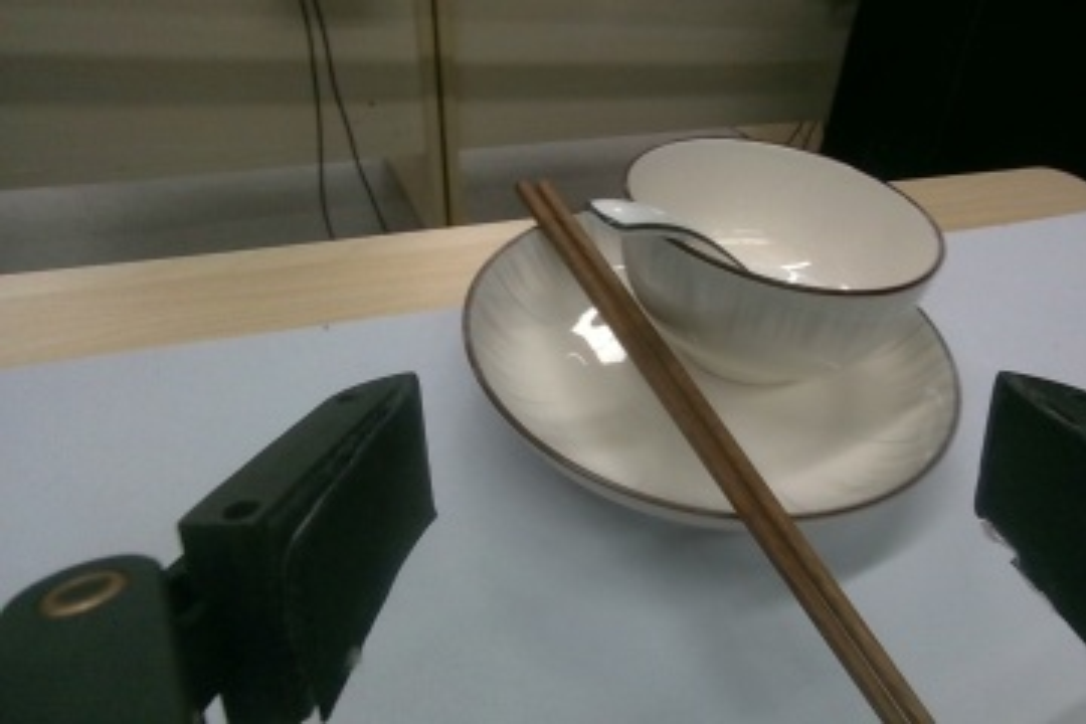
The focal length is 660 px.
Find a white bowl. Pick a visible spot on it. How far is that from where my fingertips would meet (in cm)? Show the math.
Where the fingertips would meet: at (695, 405), depth ≈ 11.4 cm
White bowl: at (834, 239), depth ≈ 26.7 cm
Forward = object depth − fingertip depth = 26.7 − 11.4 = 15.3 cm
Right of the fingertips ≈ 7.0 cm
Down from the fingertips ≈ -5.8 cm
Distance = √(forward² + right² + down²) = √(15.3² + 7.0² + (-5.8)²) = 17.8 cm
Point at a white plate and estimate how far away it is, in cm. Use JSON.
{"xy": [846, 432], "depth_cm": 24.2}
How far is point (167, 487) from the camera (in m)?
0.198
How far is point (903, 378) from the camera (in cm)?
24.9
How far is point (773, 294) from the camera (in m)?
0.194
